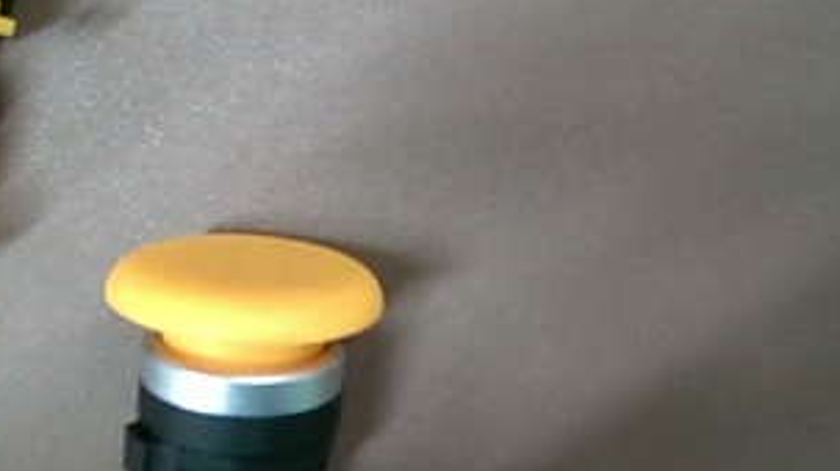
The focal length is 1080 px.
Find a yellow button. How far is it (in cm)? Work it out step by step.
Location: (237, 303)
Edges: (109, 303), (381, 303)
Span in the image = 381 − 109 = 272 px
True span ≈ 3.7 cm
Depth = focal length × true span / span in the image = 1080 × 3.7 / 272 = 14.7 cm
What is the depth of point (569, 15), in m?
0.163
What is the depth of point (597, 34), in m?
0.163
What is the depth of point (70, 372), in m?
0.180
